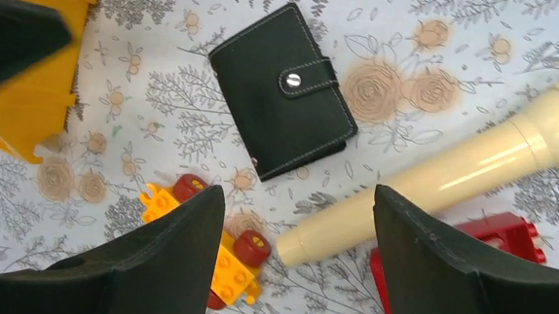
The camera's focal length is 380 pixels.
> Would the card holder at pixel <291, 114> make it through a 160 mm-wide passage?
Yes.
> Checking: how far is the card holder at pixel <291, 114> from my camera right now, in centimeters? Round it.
27 cm.
